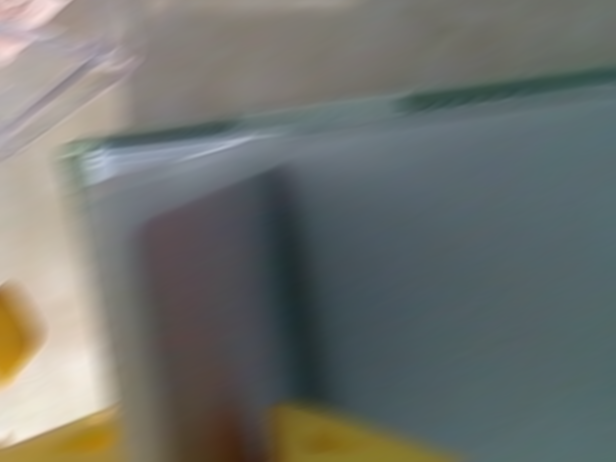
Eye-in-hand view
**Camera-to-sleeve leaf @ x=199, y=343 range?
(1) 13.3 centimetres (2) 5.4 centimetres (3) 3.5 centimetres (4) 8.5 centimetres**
4

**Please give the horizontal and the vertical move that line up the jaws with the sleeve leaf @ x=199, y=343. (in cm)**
0.2 centimetres left and 1.7 centimetres up

